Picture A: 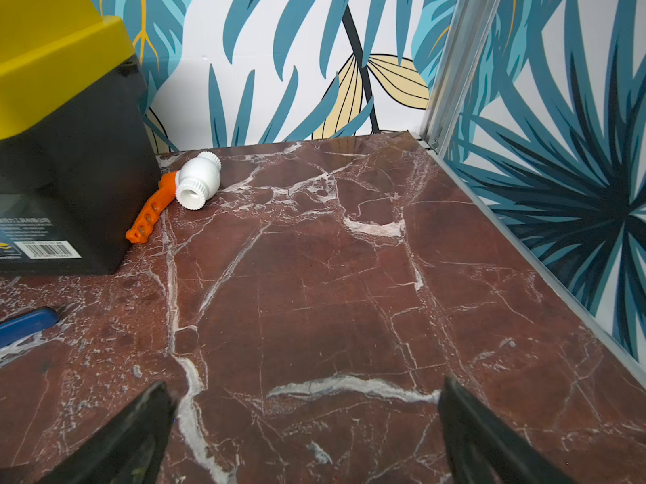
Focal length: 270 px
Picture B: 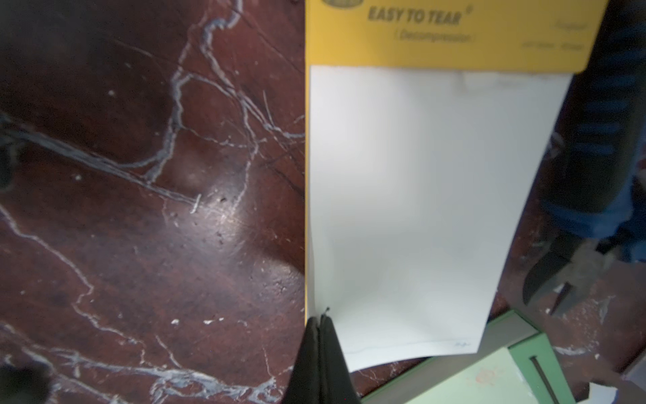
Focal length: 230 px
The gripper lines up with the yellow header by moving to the right.
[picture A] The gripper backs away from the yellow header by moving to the right.
